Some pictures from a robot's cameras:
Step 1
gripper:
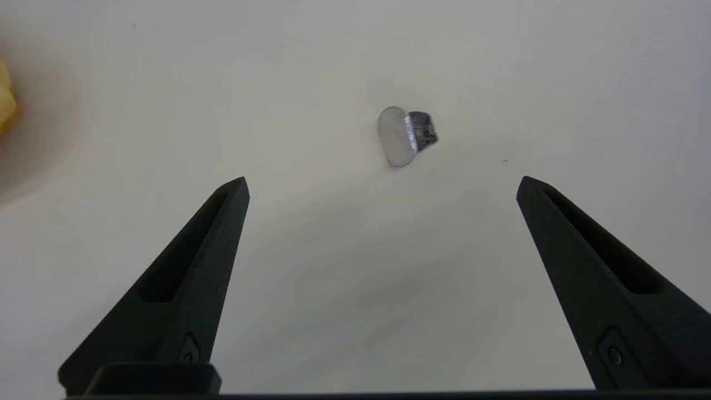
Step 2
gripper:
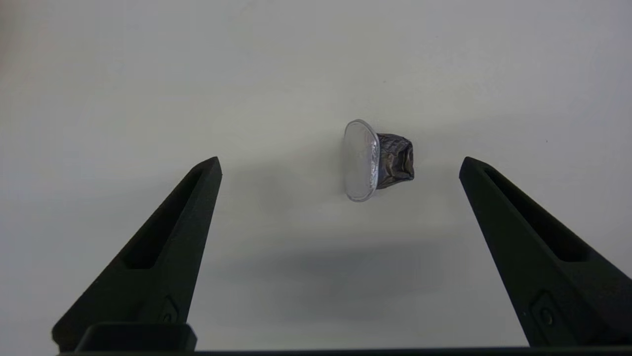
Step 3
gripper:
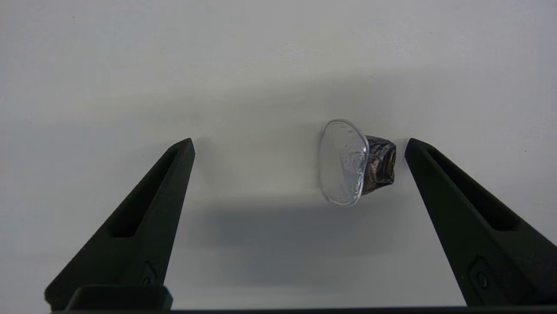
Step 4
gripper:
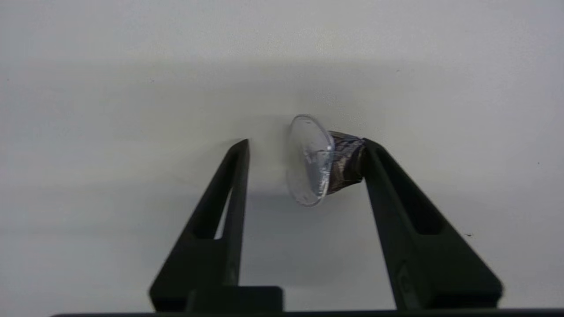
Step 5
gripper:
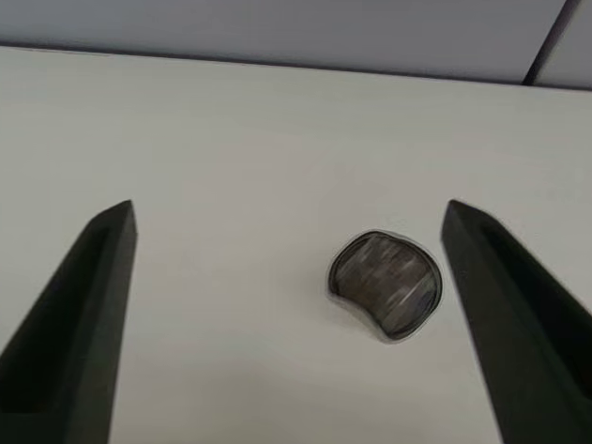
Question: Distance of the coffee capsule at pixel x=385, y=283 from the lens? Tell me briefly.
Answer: About 0.178 m from the camera.

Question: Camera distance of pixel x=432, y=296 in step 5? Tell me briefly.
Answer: Approximately 0.179 m.

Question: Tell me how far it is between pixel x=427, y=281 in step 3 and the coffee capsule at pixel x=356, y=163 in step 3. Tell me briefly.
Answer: Approximately 0.081 m.

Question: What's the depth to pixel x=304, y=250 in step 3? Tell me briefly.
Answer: Roughly 0.143 m from the viewpoint.

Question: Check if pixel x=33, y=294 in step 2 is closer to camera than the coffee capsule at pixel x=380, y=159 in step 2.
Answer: no

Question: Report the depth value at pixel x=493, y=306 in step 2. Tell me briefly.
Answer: About 0.157 m from the camera.

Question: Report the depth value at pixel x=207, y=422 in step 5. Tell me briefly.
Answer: Close to 0.193 m.

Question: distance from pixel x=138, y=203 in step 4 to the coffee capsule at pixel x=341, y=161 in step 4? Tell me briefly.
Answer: The distance is about 0.096 m.

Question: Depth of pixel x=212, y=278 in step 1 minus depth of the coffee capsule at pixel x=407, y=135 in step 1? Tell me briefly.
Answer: Close to -0.122 m.

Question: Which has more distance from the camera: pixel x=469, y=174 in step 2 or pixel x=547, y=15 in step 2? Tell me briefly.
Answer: I think pixel x=547, y=15 in step 2.

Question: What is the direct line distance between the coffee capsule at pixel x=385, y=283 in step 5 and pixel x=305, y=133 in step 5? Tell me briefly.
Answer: roughly 0.077 m

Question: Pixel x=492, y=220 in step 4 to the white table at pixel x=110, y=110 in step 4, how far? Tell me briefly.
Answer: Approximately 0.185 m.

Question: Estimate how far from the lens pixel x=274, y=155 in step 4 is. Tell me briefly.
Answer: Looks like 0.128 m.

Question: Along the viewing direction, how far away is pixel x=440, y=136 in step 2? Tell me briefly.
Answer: 0.150 m, roughly.

